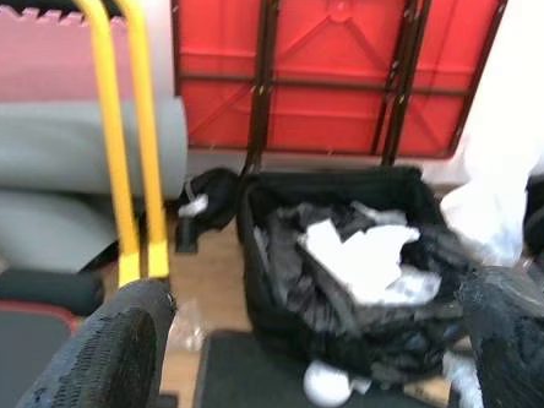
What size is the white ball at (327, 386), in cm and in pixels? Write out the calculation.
Actual span ~ 10.2 cm
Endpoints: (304, 377), (349, 396)
Span in pixels = sqrt((349 - 304)**2 + (396 - 377)**2) = 49 px
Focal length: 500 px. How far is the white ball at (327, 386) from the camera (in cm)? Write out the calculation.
Distance from the camera = focal length * actual span / span in pixels = 500 * 10.2 / 49 = 104.1 cm
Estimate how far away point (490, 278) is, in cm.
9.4
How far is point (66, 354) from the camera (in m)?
0.075
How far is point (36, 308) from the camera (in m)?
0.593
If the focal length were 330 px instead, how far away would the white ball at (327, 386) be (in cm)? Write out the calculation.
Distance from the camera = focal length * actual span / span in pixels = 330 * 10.2 / 49 = 68.7 cm
